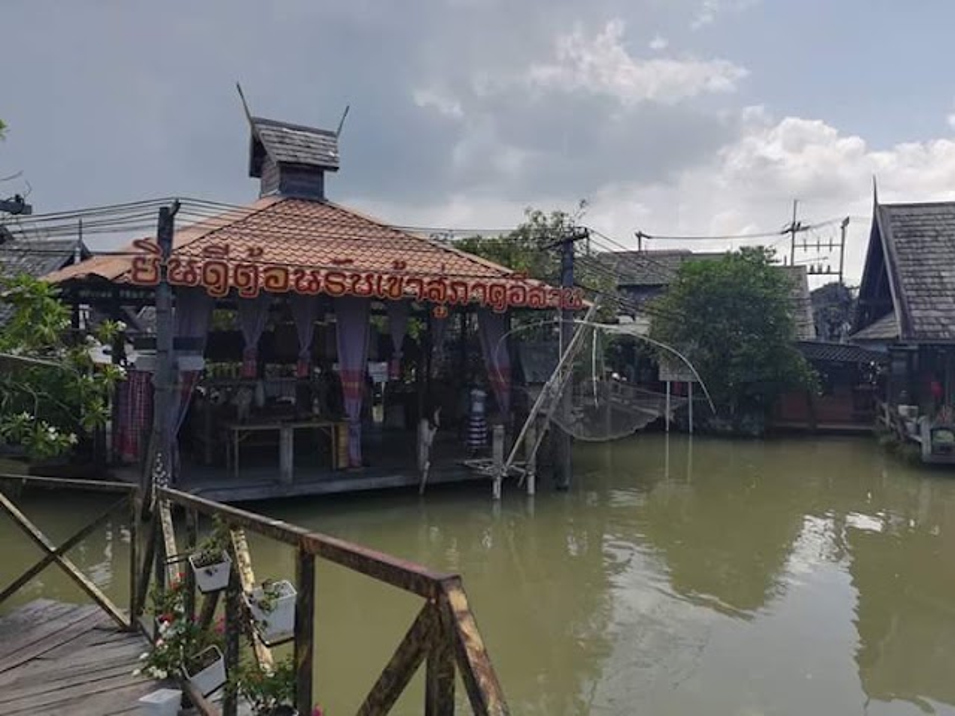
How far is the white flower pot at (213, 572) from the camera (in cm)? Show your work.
Edges: (188, 561), (231, 561)
Actual span ≈ 18.0 cm
Span in pixels = 231 − 188 = 43 px
Focal length ≈ 730 px
Depth = focal length × actual span ÷ span in pixels = 730 × 18.0 ÷ 43 = 305.6 cm
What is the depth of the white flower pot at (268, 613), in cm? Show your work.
Edges: (270, 580), (270, 646)
Actual span ≈ 24.3 cm
Span in pixels = 646 − 580 = 66 px
Depth = focal length × actual span ÷ span in pixels = 730 × 24.3 ÷ 66 = 268.8 cm
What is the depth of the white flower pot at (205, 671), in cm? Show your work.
Edges: (187, 679), (223, 655)
Actual span ≈ 18.0 cm
Span in pixels = √((223 − 187)² + (679 − 655)²) = 43 px
Depth = focal length × actual span ÷ span in pixels = 730 × 18.0 ÷ 43 = 305.6 cm
